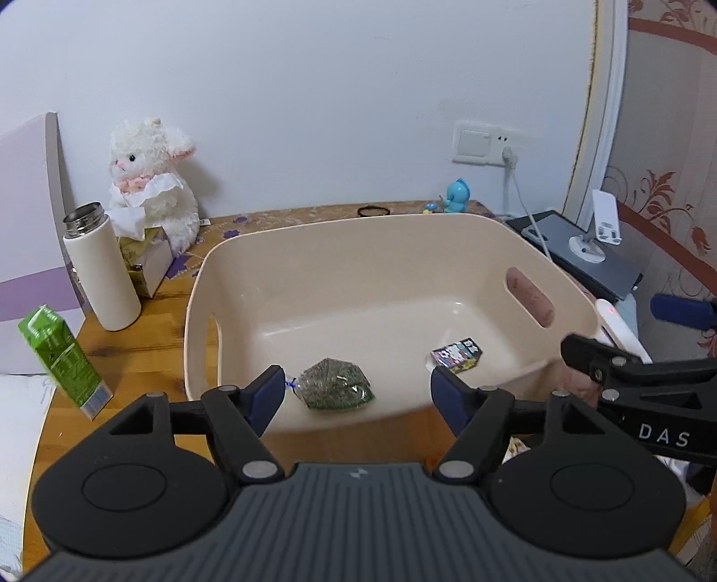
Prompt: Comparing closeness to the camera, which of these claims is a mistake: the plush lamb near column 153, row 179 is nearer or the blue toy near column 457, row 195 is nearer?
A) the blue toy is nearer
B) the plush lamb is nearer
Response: A

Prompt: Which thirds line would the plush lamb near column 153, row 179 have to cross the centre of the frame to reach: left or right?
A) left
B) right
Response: B

